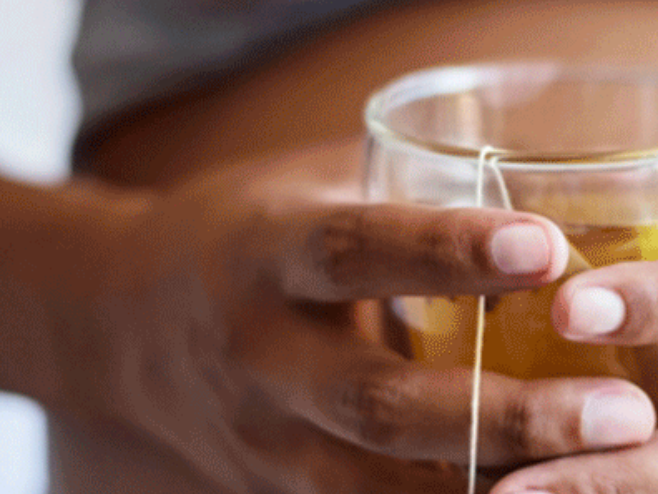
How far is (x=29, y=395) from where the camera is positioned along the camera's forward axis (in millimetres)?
670

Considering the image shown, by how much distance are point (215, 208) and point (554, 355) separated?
5.5 inches

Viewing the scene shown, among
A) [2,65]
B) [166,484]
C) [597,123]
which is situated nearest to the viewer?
[597,123]

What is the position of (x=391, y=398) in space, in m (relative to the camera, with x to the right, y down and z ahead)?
(0.02, 0.04, 0.45)

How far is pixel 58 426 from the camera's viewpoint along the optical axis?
0.72 m

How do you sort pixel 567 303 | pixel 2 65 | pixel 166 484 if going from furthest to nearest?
pixel 2 65 → pixel 166 484 → pixel 567 303

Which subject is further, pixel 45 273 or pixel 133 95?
pixel 133 95

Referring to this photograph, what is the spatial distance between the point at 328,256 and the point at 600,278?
8 centimetres

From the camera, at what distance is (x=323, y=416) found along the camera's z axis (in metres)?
0.47

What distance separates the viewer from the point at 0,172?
2.35 feet

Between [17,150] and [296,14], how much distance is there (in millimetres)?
789

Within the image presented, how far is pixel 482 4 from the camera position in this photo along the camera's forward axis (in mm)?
666

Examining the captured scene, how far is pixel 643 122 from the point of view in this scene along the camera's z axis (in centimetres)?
53

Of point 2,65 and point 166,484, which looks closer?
point 166,484

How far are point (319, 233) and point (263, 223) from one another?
0.05 metres

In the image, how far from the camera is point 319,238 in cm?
45

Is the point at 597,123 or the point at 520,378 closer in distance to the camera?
the point at 520,378

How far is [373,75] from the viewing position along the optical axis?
66 centimetres

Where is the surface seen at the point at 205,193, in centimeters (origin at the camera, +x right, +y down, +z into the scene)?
(-4, -2, 56)

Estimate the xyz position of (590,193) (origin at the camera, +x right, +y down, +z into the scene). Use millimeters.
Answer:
(69, -14, 442)

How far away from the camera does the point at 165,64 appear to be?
2.46 ft

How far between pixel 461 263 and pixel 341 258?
44 mm

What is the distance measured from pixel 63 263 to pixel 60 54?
963 millimetres
